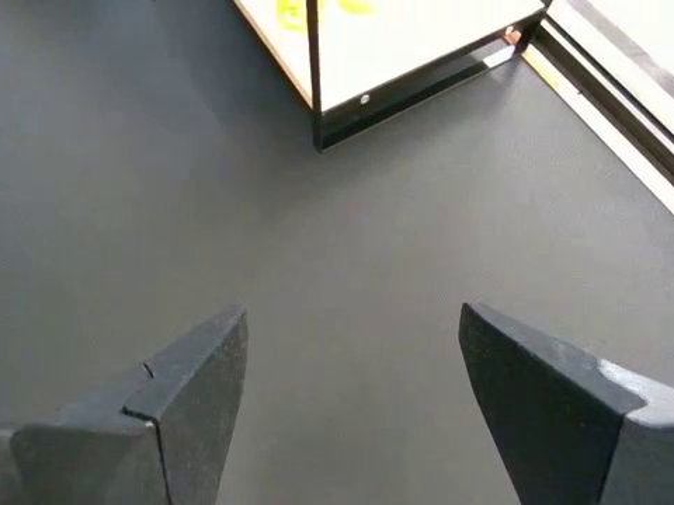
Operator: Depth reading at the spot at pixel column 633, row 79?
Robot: 36.9 cm
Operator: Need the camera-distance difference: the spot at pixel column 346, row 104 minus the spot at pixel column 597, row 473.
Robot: 25.5 cm
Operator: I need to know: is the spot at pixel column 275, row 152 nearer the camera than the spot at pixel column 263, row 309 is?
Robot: no
